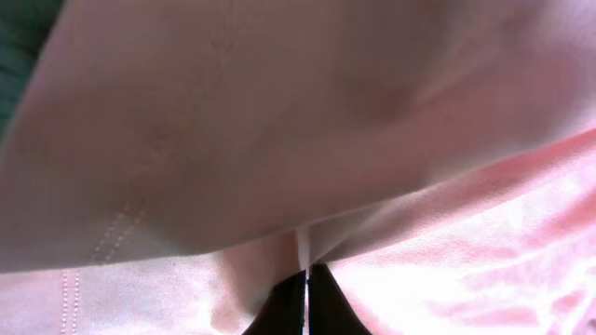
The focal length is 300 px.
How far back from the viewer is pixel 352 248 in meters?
0.09

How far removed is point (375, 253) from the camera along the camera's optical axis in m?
0.10

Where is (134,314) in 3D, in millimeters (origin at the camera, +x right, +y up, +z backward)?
(-46, -40, -83)

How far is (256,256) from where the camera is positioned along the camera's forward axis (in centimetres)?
8.0

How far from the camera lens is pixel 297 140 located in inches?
2.60

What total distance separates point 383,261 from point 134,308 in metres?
0.07

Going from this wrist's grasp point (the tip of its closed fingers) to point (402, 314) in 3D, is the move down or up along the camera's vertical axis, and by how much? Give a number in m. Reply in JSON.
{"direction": "down", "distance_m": 0.025}

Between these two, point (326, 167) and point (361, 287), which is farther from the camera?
point (361, 287)

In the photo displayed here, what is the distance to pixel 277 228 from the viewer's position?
7.7cm

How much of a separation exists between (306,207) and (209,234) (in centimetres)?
2.5

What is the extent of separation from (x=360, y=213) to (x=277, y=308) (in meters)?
0.03

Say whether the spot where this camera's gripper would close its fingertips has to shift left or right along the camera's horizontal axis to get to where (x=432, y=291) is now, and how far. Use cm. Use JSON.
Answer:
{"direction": "right", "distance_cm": 5.2}

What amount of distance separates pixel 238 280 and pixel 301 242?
21 mm

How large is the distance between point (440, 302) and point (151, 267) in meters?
0.11

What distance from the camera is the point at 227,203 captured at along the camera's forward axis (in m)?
0.07

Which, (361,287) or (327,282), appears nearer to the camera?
(327,282)

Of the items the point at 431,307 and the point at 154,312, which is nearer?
the point at 154,312

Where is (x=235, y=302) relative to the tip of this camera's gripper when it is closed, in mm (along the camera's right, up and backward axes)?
(-18, -6, 6)

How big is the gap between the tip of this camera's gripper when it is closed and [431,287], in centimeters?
5.6

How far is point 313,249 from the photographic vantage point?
8.5 centimetres

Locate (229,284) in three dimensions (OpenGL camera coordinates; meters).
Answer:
(-0.020, -0.032, -0.084)

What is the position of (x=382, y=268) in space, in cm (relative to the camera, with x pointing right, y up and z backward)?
(2.7, -3.4, -10.2)

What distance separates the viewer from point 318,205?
77 millimetres

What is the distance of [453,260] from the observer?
109mm

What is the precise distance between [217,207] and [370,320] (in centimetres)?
8.1
